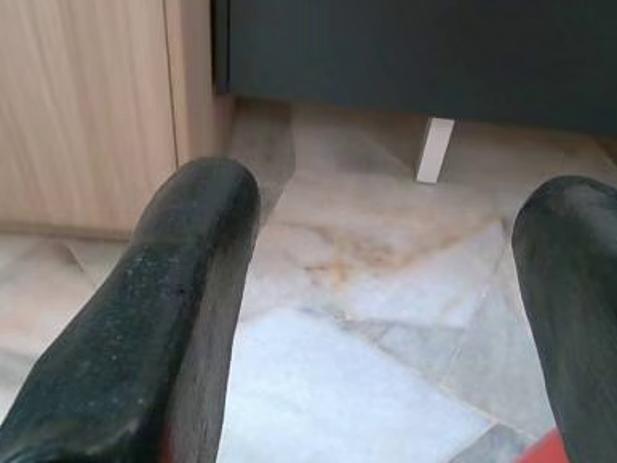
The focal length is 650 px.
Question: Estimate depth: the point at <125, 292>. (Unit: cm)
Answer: 6.8 cm.

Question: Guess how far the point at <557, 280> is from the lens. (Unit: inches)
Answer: 3.5 in.

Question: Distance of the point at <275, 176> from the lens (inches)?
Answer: 44.7 in.

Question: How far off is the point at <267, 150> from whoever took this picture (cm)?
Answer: 117.9 cm.

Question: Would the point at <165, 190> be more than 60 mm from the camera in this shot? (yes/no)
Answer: Yes.

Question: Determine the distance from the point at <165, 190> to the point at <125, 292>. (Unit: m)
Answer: 0.029 m.

